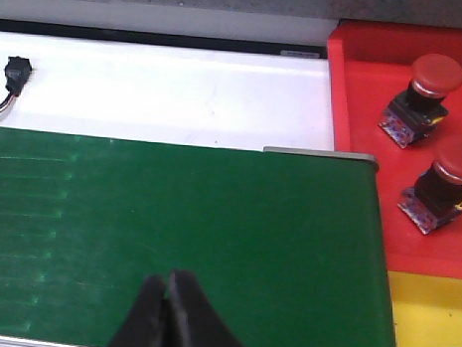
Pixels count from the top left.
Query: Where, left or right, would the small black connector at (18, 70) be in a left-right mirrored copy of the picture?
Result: right
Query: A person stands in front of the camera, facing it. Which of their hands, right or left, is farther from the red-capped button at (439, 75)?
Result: right
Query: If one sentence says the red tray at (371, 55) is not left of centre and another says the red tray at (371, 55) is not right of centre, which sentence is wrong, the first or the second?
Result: the second
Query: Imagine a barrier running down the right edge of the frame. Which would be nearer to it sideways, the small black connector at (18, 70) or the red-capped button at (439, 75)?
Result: the red-capped button
